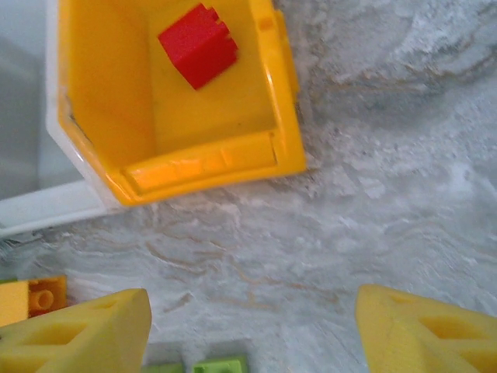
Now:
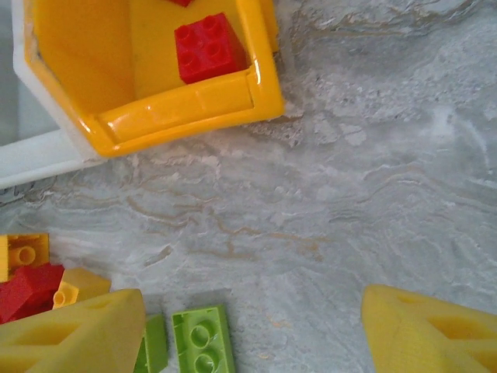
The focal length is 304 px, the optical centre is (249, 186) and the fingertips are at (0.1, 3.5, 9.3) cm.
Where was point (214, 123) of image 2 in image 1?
[238, 177]
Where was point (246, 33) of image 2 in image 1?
[271, 95]
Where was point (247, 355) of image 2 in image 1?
out of view
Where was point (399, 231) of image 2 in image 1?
[421, 286]
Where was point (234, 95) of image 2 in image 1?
[258, 152]
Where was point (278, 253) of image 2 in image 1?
[299, 304]
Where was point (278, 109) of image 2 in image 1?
[300, 165]
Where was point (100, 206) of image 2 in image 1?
[119, 249]
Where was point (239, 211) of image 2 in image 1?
[259, 260]
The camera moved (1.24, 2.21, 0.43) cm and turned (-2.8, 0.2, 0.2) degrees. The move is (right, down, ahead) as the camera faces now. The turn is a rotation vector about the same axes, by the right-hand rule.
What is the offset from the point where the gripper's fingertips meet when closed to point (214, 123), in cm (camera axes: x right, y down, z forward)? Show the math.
Match in image 1: (238, 177)
Lens distortion: small
Corrected for the turn = (238, 177) rotated by (2.8, -0.2, -0.2) degrees = (237, 162)
Parallax in y = 162 − 123 = 39 px
Pixels from centre = 162 − 186 = -24 px
Depth = (focal length × move down − pixels from centre × move ahead) ÷ parallax = (304 × 2.21 − (-24) × 0.43) ÷ 39 = (671.84 − (-10.32)) ÷ 39 = 682.16 ÷ 39 = 17.5 cm
Right of the camera = (x − centre x) × depth ÷ focal length = (214 − 249) × 17.5 ÷ 304 = -2.0 cm
Down from the camera = (y − centre y) × depth ÷ focal length = (123 − 186) × 17.5 ÷ 304 = -3.6 cm
From the fingertips = (right, down, depth) − fingertips = (-2.0, -3.6, 17.5) − (0.1, 3.5, 9.3) = (-2.1, -7.1, 8.2) cm
Between the fingers? no
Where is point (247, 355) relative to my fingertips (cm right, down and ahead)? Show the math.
Match in image 1: out of view, so can't triangulate
Depth by eye ≈ 18.0 cm
Right of the camera = (x − centre x) × depth ÷ focal length = (247 − 249) × 18.0 ÷ 304 = -0.1 cm
Down from the camera = (y − centre y) × depth ÷ focal length = (355 − 186) × 18.0 ÷ 304 = 10.0 cm
From the fingertips = (right, down, depth) − fingertips = (-0.1, 10.0, 18.0) − (0.1, 3.5, 9.3) = (-0.2, 6.5, 8.7) cm
Between the fingers? no
